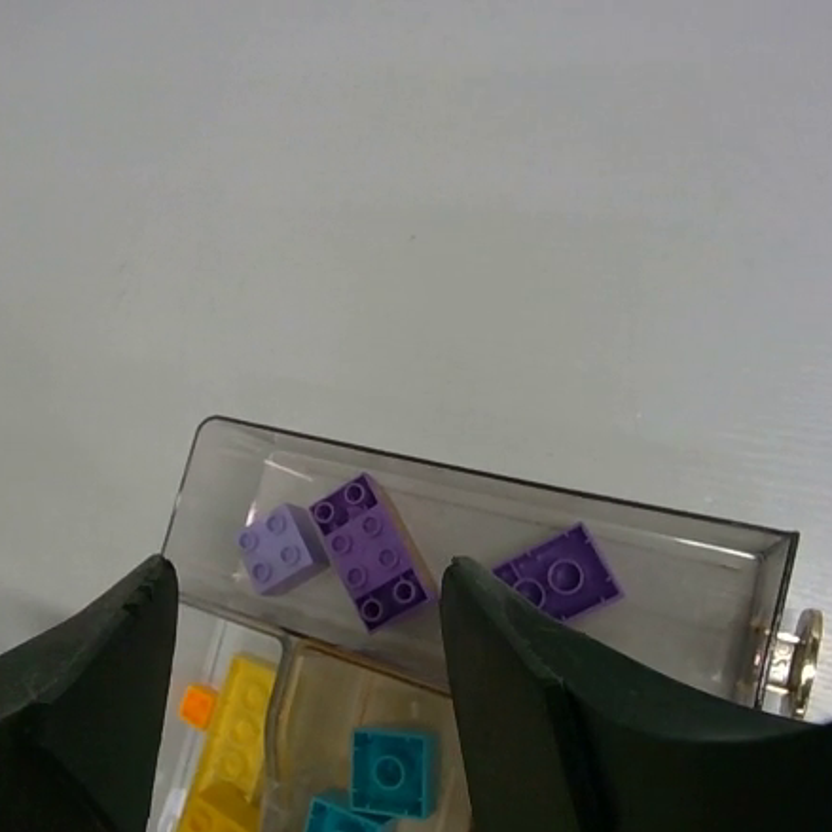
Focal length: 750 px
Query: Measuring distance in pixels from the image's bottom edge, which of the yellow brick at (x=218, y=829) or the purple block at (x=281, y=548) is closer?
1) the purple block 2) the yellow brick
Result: 2
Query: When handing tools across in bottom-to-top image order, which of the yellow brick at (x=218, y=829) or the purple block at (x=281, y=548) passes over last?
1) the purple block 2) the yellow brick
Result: 1
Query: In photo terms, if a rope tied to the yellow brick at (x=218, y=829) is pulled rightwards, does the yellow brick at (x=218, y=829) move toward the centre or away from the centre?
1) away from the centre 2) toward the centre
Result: 2
